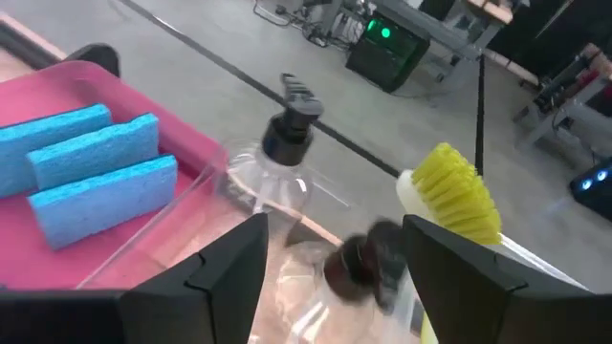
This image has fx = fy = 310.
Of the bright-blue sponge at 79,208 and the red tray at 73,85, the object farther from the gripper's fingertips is the red tray.
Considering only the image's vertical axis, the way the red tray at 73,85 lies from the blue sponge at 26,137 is up.
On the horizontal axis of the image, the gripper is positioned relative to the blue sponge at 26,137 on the right.
